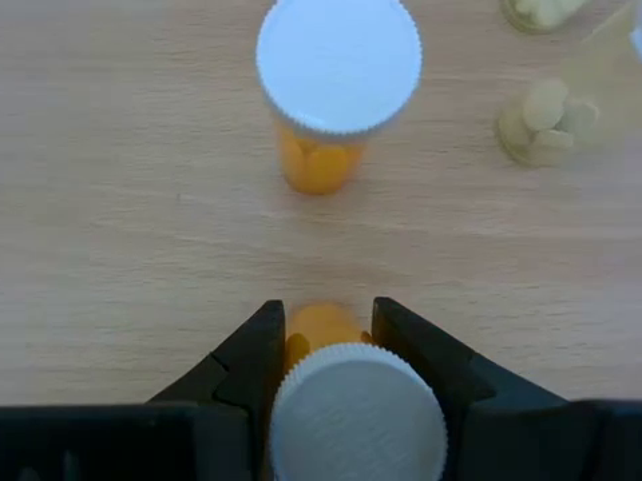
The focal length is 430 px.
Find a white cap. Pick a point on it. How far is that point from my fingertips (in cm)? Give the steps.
Where the fingertips would meet: at (326, 320), depth ≈ 11.0 cm
White cap: at (357, 425), depth ≈ 6.3 cm
Ahead = object depth - fingertip depth = 6.3 - 11.0 = -4.7 cm
Right of the fingertips ≈ 0.0 cm
Down from the fingertips ≈ 0.7 cm
Total distance = √(ahead² + right² + down²) = √((-4.7)² + 0.0² + 0.7²) = 4.8 cm
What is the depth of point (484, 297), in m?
0.124
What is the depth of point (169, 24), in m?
0.132
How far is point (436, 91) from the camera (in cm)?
12.9
